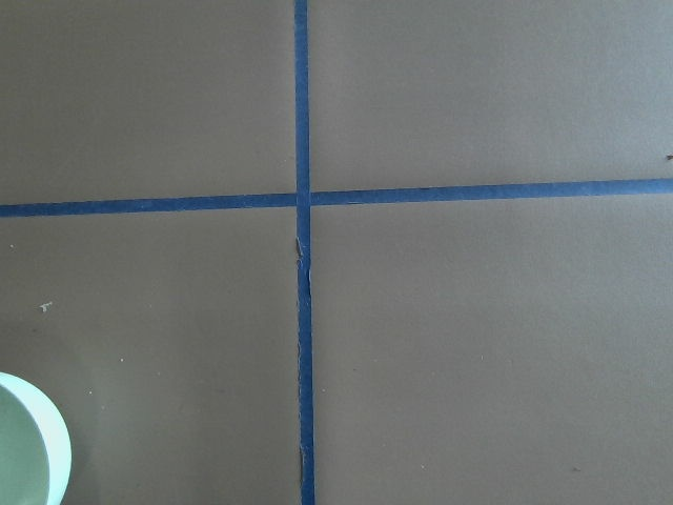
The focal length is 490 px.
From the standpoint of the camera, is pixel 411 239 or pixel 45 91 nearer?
pixel 411 239

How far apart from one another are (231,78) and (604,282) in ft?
1.022

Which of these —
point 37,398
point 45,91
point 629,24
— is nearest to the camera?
point 37,398

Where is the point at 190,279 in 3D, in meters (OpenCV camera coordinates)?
(-0.110, 0.021, 0.365)

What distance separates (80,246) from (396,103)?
0.264m

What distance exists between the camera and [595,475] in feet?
1.103

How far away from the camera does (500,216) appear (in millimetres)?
351

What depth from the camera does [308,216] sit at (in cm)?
36.1

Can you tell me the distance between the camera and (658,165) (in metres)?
0.345

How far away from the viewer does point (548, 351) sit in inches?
13.52

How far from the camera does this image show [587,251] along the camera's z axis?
34.5 centimetres

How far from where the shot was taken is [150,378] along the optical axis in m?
0.363

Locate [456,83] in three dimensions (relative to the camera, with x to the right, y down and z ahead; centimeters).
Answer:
(8.8, -12.3, 35.9)

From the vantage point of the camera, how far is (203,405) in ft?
1.179

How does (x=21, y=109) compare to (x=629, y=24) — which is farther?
(x=21, y=109)

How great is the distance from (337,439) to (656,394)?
0.740 ft

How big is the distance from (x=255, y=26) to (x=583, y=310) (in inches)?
12.62

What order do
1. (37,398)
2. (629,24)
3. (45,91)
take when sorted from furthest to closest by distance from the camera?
(45,91) > (629,24) > (37,398)

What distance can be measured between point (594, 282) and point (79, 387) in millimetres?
387

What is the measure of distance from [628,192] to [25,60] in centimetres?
47.0

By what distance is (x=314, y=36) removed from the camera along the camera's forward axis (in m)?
0.369

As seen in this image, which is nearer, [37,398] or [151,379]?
[37,398]

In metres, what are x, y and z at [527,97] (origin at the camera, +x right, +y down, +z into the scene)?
(0.138, -0.112, 0.354)
